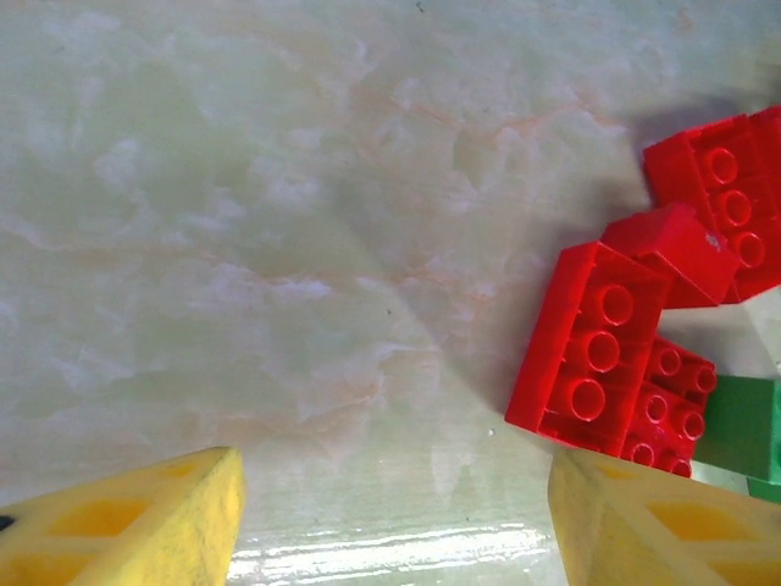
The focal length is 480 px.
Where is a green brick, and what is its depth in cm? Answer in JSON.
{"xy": [741, 440], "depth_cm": 15.5}
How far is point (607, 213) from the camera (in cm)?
18.1
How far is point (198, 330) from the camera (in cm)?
14.0
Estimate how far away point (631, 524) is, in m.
0.06
